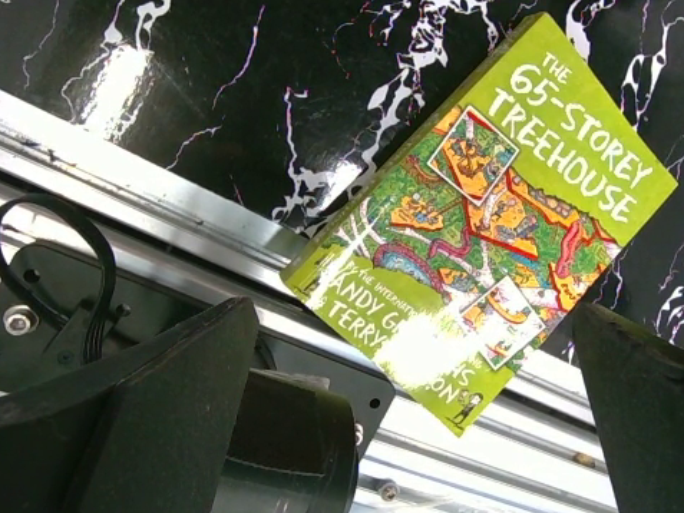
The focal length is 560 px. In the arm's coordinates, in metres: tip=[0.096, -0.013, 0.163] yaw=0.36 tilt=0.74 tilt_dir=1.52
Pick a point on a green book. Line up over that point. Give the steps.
Green book: at (459, 257)
Going straight down, the gripper lands at: (314, 219)
Offset right in the image ≈ 0.073 m
Offset up in the image ≈ -0.020 m
Image right, in the arm's axes = (cos(yaw), sin(yaw)) = (cos(0.36), sin(0.36)) = (0.936, 0.352)
Image up, in the arm's axes = (-sin(yaw), cos(yaw)) = (-0.352, 0.936)
Move = offset right * image right + offset up * image up = 0.073 * (0.936, 0.352) + (-0.020) * (-0.352, 0.936) = (0.075, 0.007) m
Target = tip + move = (0.096, -0.013) + (0.075, 0.007) = (0.171, -0.006) m
Length of the move = sqrt(0.075^2 + 0.007^2) = 0.075 m
Already lined up (within 0.02 m)? 0.075 >= 0.02, so no
